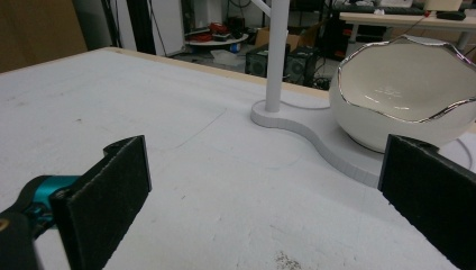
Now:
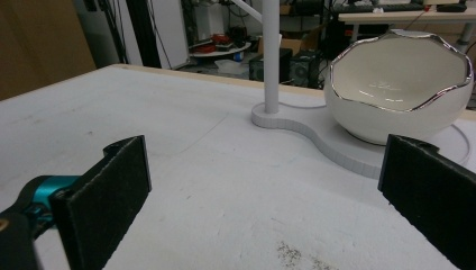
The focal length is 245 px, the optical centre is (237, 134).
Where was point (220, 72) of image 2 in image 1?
[215, 62]
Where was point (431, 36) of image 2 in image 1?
[444, 45]
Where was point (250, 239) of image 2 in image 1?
[248, 246]
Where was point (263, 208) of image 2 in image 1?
[261, 214]
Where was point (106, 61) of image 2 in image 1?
[97, 42]
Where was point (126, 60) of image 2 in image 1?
[119, 43]
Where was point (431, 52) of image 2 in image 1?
[443, 61]
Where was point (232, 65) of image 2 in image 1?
[228, 56]
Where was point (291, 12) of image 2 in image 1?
[291, 7]
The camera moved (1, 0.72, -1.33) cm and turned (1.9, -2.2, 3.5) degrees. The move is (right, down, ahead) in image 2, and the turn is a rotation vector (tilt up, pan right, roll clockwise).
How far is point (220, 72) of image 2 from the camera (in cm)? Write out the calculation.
In image 1: (215, 62)
Lens distortion: small
Without the rotation = (215, 62) rotated by (-1.9, 2.2, -3.5) degrees = (221, 72)
Parallax in x = 221 - 220 = 1 px, too small to triangulate
Estimated depth: about 263.7 cm
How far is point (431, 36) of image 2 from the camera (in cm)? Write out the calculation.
In image 1: (444, 45)
Lens distortion: small
Without the rotation = (444, 45) rotated by (-1.9, 2.2, -3.5) degrees = (452, 38)
Parallax in x = 452 - 431 = 21 px
Pixels from centre = 452 - 237 = 215 px
Depth = (focal length * move right - pixels from centre * move ahead) / parallax = (245 * 1 - 215 * (-1.33)) / 21 = (245 - (-285.95)) / 21 = 530.95 / 21 = 25.3 cm
